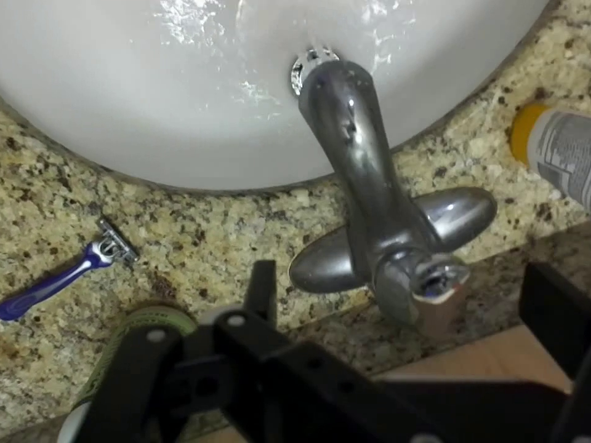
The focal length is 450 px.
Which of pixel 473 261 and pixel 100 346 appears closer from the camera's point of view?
pixel 473 261

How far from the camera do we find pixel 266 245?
330mm

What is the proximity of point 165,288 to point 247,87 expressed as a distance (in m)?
0.160

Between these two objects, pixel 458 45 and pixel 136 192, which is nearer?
pixel 458 45

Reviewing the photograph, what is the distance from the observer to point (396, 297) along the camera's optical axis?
248 millimetres

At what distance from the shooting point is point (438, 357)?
0.284 metres

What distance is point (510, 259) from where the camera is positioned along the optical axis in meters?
0.320

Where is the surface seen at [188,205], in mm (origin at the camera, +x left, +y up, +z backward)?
(74, 11, -318)

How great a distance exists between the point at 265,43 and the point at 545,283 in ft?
0.750

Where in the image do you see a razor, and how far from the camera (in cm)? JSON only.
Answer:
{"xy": [50, 287], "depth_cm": 32.0}

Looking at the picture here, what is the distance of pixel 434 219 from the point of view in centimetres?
30.4

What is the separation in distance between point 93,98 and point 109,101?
0.42 inches

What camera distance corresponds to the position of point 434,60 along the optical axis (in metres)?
0.293

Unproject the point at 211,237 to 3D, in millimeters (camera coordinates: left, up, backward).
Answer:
(60, -12, -328)

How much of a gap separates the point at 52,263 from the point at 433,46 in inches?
12.06

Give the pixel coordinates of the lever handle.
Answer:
[439, 277]

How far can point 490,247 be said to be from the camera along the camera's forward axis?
0.326 meters

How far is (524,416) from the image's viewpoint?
0.084m

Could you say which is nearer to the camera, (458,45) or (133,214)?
(458,45)
